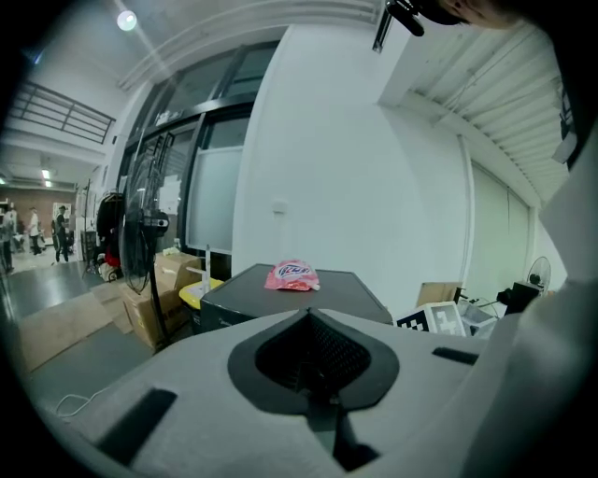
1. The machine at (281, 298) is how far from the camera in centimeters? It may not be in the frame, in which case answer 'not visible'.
Roughly 45.0 cm from the viewpoint.
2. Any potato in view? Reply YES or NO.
NO.
